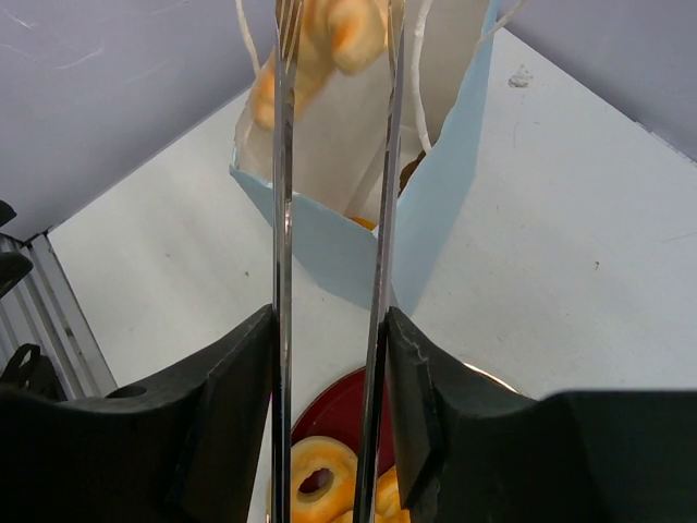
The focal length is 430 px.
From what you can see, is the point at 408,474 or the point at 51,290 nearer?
the point at 408,474

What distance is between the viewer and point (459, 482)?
0.199ft

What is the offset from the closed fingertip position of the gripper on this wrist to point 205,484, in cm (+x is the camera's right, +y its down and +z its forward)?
(-1.9, 2.2, -7.4)

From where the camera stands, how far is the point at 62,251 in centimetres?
60.3

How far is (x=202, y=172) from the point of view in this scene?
1.979 ft

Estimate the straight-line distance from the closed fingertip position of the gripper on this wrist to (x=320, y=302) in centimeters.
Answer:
36.2

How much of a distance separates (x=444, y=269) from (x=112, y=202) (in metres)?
0.480

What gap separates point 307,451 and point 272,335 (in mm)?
315

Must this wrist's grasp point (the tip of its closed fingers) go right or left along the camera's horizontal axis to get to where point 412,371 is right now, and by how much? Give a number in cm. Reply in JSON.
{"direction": "right", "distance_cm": 2.0}

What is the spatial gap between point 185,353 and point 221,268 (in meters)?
0.113

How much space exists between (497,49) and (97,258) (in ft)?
2.050

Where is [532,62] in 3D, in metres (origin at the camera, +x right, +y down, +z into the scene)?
(0.246, -0.276, 0.569)

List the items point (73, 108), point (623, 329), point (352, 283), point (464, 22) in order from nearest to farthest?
1. point (464, 22)
2. point (352, 283)
3. point (623, 329)
4. point (73, 108)

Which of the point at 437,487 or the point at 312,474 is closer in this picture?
the point at 437,487

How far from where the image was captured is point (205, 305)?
0.535 meters

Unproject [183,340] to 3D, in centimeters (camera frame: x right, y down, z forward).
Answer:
(-20.4, 8.9, 52.4)

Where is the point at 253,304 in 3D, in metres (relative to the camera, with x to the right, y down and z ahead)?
(-0.117, 0.045, 0.523)

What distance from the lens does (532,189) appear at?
1.676ft

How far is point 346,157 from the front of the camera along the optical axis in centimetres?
45.3

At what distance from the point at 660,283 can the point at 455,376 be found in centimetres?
48.0

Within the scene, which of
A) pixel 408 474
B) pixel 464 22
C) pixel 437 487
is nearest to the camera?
pixel 437 487

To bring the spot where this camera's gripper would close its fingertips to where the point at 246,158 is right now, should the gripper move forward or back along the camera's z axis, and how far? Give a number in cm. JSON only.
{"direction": "forward", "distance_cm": 12.6}

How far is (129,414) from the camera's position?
0.051 m

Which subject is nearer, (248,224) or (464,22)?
(464,22)

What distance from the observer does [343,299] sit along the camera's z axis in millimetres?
505

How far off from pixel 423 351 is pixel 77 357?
592 millimetres

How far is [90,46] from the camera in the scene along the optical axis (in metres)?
0.505
